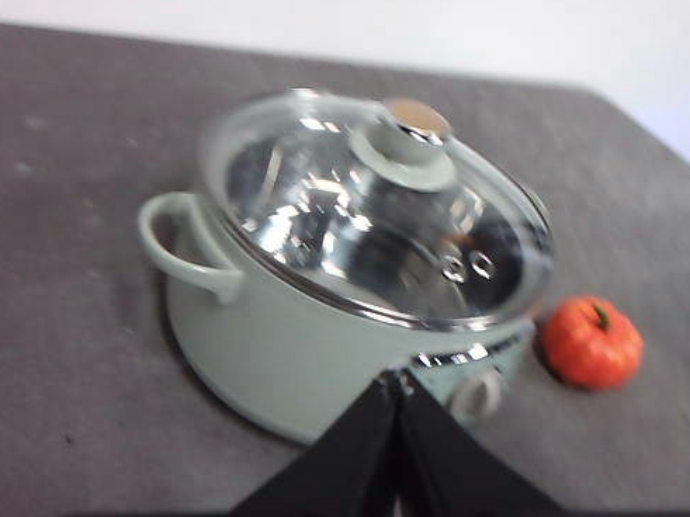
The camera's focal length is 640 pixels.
In the photo, the pot seen at column 302, row 184 appears, relative to the orange pumpkin, more to the left.
In image terms, the vertical direction the orange pumpkin must move to reach the pot seen at column 302, row 184 is up.
